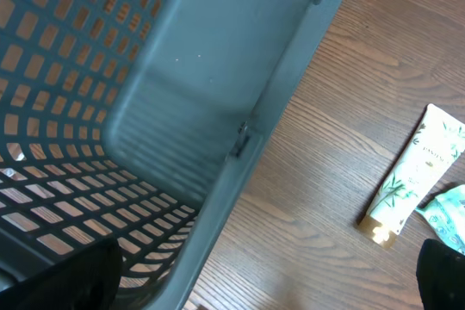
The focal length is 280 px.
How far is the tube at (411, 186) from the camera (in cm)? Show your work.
Actual size ≈ 21.2 cm
Opposite edges: (377, 243), (453, 118)
Size in the image = √((453 − 377)² + (243 − 118)²) = 146 px
Depth = focal length × actual size ÷ size in the image = 280 × 21.2 ÷ 146 = 40.7 cm
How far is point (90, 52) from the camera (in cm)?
36.5
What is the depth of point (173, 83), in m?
0.457
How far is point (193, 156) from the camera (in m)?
0.449
